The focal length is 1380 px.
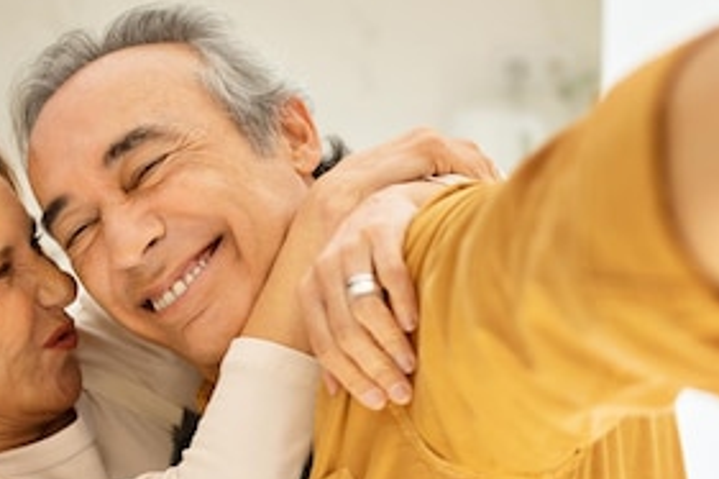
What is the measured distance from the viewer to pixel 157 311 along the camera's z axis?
111 centimetres

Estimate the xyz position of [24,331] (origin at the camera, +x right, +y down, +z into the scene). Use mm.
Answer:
(-280, 77, 1150)

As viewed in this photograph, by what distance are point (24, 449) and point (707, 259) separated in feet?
2.61

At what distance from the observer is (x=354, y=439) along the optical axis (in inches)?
33.6

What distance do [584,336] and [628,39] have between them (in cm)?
203

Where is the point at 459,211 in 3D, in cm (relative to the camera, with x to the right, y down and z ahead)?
(6, -2, 78)

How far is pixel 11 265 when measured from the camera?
1.16 m

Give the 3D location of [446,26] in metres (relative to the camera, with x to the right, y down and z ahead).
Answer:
(0.21, -0.50, 3.34)

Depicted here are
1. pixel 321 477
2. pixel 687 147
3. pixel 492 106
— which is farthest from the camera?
pixel 492 106

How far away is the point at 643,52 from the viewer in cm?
249

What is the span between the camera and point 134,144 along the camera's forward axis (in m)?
1.11

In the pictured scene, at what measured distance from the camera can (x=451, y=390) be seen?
719 mm

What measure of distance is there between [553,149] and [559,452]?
236mm

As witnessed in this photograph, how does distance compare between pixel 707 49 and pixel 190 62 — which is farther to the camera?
pixel 190 62

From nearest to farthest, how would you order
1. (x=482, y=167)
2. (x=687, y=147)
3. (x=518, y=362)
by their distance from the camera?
(x=687, y=147) → (x=518, y=362) → (x=482, y=167)

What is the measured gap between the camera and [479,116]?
3.23 meters

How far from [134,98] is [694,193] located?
72cm

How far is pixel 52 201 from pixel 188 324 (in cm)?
16

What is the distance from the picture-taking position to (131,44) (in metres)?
1.18

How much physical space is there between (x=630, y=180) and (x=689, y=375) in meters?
0.08

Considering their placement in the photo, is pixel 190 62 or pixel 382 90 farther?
pixel 382 90

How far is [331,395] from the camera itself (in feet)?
2.82
